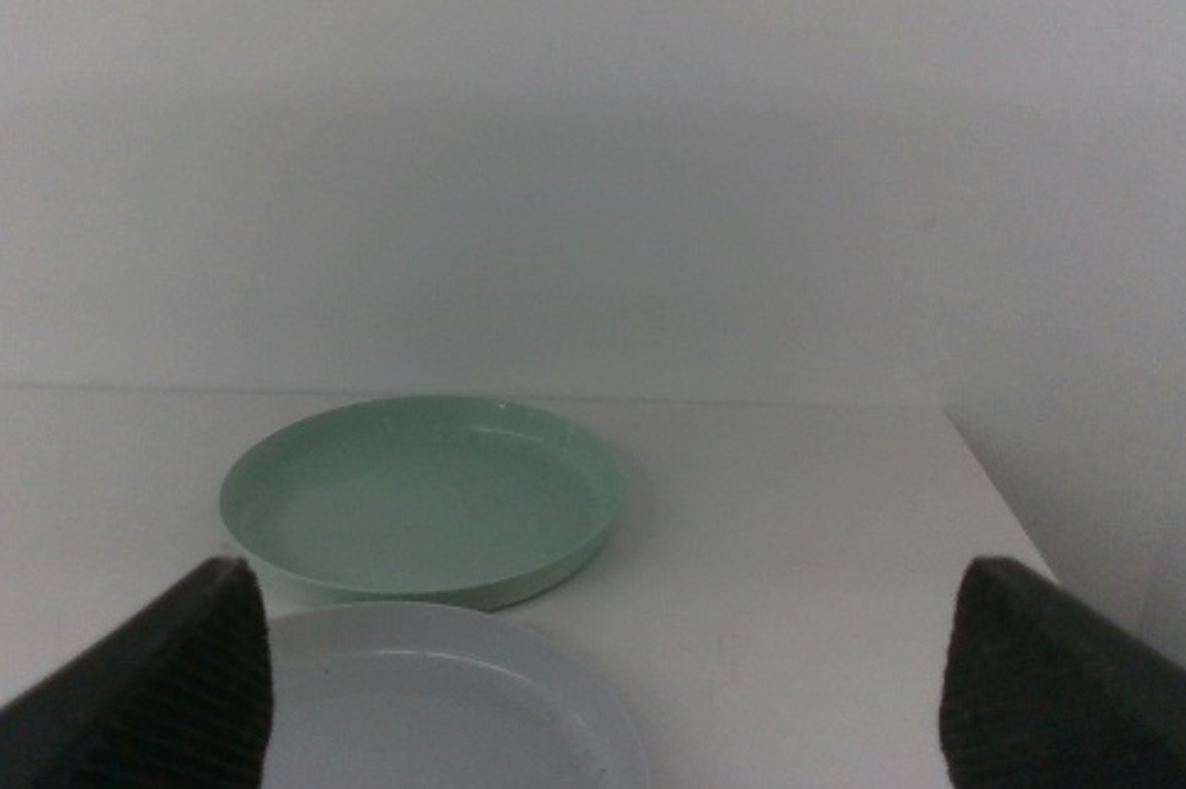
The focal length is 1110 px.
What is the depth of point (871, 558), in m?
0.518
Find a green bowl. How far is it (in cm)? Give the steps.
Pixel: (420, 501)
Endpoints: (223, 487), (619, 513)
Apparent size = sqrt((619 - 223)^2 + (513 - 487)^2) = 397 px
True size: about 18.6 cm
Distance from the camera = focal length * true size / apparent size = 1110 * 18.6 / 397 = 52.0 cm
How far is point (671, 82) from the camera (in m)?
0.597
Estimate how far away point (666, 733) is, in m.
0.400
